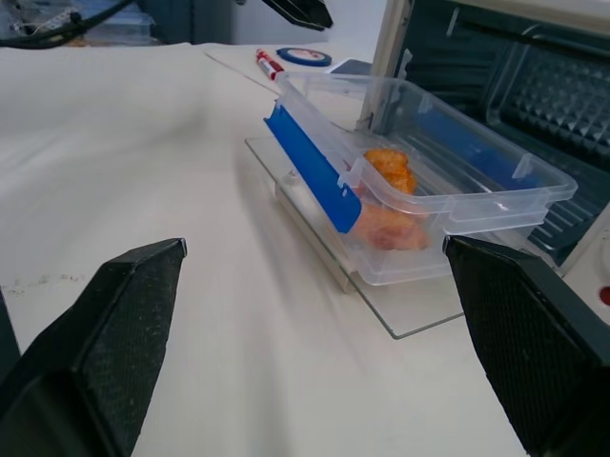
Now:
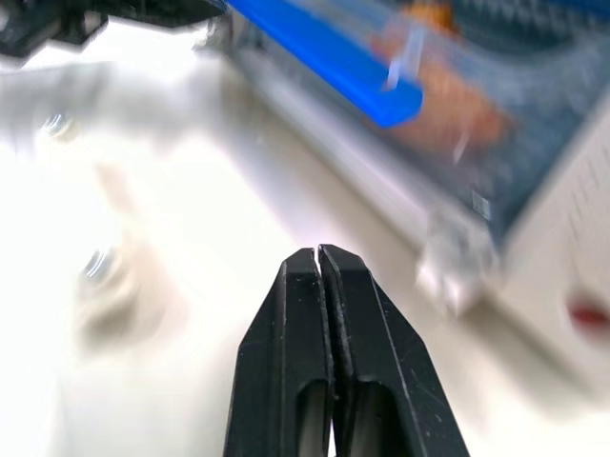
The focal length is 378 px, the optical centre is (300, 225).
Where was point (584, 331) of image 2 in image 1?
out of view
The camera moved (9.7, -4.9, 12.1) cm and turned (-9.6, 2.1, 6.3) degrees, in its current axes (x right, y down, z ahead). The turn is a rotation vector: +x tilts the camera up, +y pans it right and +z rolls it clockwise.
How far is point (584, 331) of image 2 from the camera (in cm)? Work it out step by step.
Match in image 1: out of view, so can't triangulate
Estimated depth: about 11.4 cm
